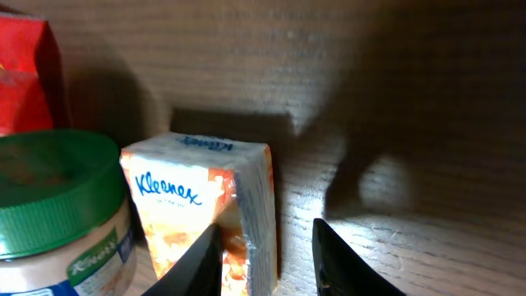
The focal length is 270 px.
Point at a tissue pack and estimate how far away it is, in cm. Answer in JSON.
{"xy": [201, 193], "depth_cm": 9.1}
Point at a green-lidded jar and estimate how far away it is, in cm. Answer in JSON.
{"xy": [57, 185], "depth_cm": 10.3}
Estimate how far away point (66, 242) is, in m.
0.105
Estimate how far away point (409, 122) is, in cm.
7.7
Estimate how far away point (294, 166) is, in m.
0.099
